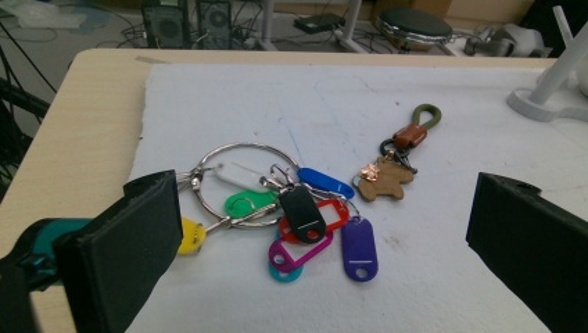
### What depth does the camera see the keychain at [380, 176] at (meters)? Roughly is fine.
Its depth is about 0.25 meters.

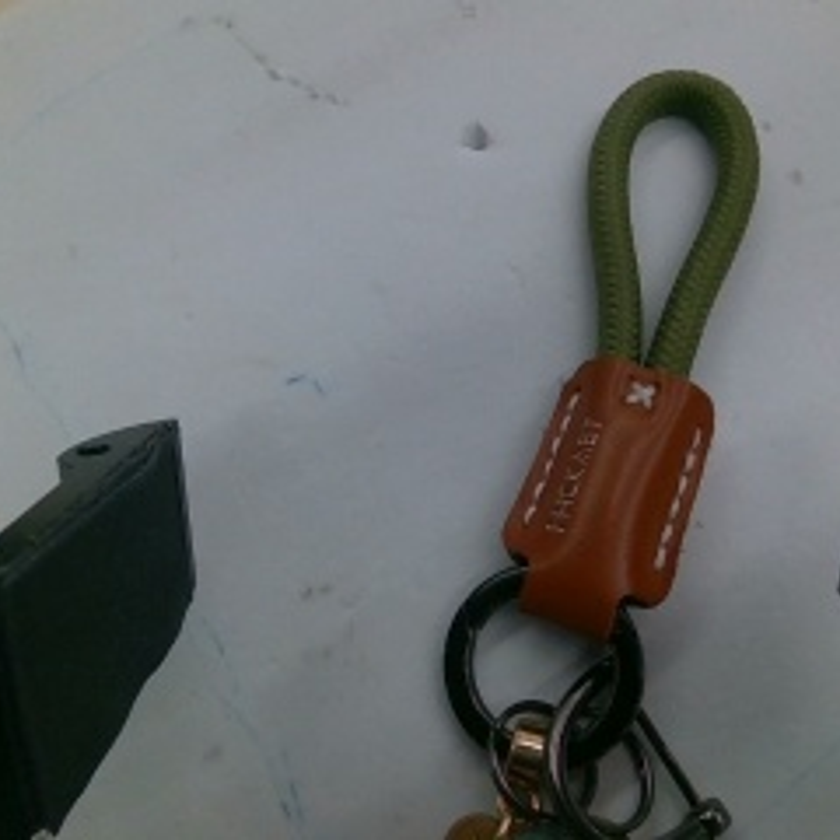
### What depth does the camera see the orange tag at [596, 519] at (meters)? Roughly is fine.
Its depth is about 0.10 meters.

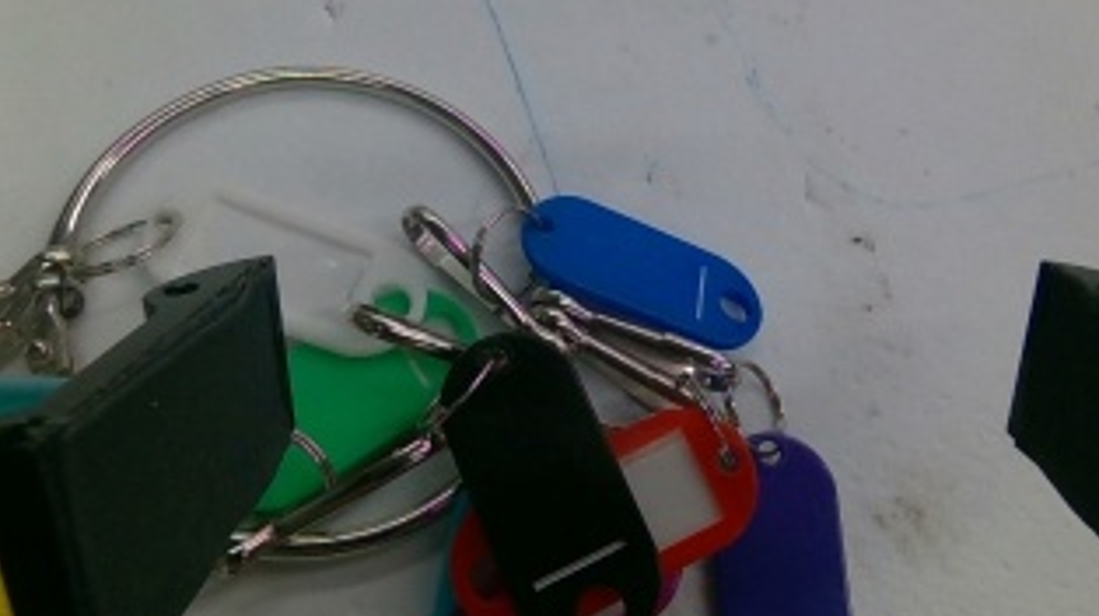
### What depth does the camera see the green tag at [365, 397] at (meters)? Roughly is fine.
Its depth is about 0.12 meters.

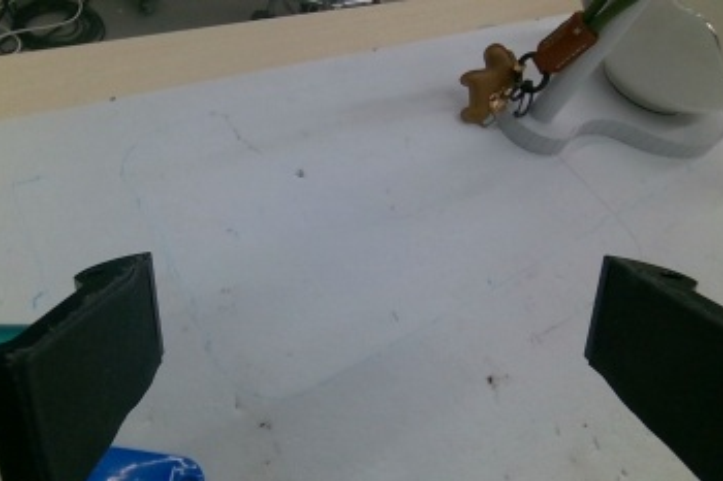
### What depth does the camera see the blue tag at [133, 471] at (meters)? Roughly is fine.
Its depth is about 0.17 meters.

